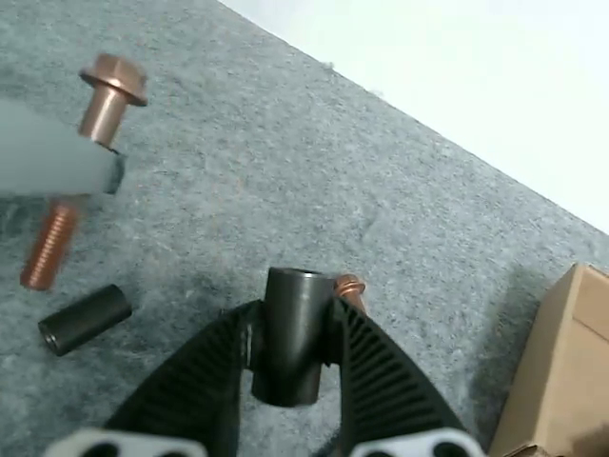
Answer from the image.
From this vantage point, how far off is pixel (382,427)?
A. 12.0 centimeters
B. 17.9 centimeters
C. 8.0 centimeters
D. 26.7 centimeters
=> C.
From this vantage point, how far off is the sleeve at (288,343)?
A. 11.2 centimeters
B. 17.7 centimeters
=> A.
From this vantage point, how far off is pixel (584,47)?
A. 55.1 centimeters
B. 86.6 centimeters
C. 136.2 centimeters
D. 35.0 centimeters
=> D.
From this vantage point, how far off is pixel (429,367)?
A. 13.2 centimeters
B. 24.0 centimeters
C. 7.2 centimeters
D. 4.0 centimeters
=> B.
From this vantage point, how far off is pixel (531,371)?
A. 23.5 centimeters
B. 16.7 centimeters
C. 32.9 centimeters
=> A.
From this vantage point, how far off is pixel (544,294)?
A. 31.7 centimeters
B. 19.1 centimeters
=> A.
